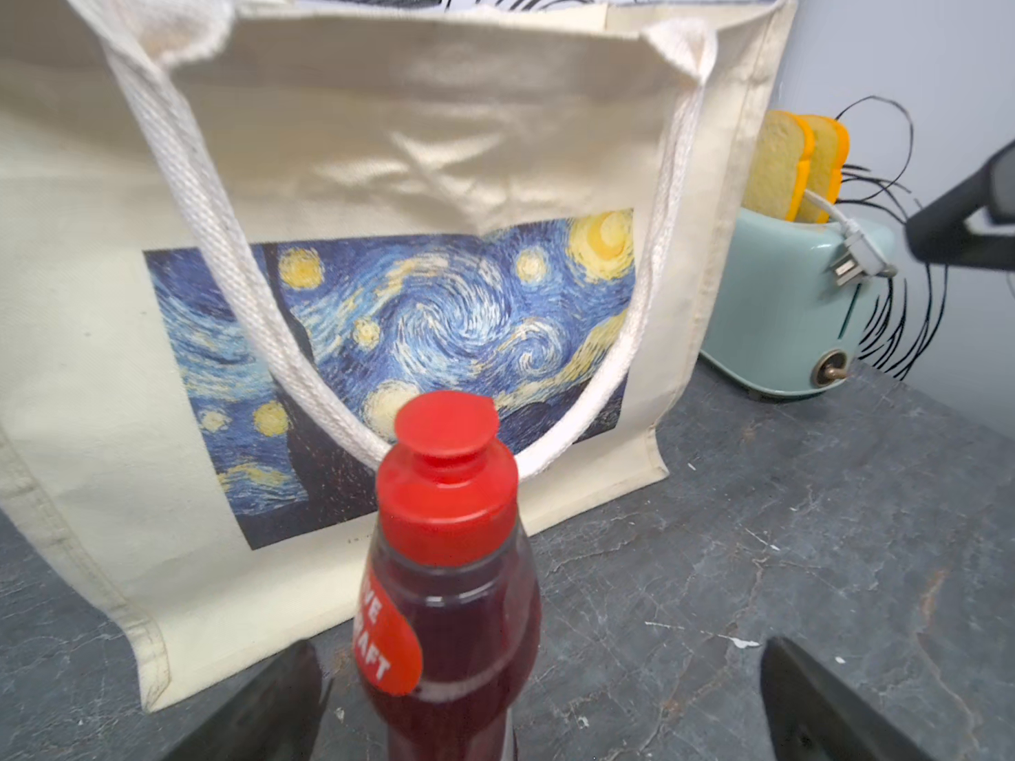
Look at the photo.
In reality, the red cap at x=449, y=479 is 0.028 m wide.
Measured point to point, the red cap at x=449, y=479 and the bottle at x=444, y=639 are 0.033 m apart.
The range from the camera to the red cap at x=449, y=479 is 0.087 m.
